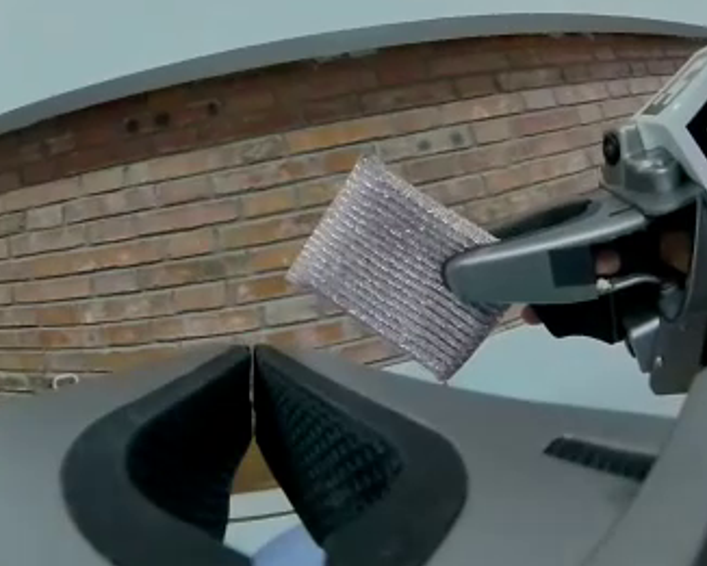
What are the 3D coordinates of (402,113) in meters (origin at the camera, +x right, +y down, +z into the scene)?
(0.129, -0.376, 0.703)

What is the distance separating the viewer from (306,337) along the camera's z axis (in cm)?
72.6

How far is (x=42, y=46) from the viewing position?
0.35 meters

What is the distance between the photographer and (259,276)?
0.68 m

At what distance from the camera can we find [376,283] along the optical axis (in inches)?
7.82

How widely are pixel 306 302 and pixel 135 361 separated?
41.1cm

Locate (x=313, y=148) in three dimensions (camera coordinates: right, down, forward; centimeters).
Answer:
(-7.7, -28.8, 66.9)

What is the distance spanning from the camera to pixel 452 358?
202 mm

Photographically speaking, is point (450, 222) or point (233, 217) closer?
point (450, 222)

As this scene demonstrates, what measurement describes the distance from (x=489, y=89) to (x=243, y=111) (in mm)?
616

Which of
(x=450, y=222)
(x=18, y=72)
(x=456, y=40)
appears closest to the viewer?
(x=450, y=222)

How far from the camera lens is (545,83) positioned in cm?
78.6

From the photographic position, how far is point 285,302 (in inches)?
27.74

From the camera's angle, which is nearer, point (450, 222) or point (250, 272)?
point (450, 222)

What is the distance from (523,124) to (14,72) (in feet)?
4.06

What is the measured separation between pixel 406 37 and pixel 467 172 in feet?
1.10

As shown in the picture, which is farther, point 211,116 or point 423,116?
point 423,116

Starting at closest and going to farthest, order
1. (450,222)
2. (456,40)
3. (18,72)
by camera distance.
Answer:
(450,222), (18,72), (456,40)

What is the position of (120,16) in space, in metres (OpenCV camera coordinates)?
(-0.439, -0.519, 0.391)

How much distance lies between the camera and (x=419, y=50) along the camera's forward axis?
690mm

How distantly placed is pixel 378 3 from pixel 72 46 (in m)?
0.65

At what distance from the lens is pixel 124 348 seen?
2.093ft

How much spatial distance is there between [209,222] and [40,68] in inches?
20.26
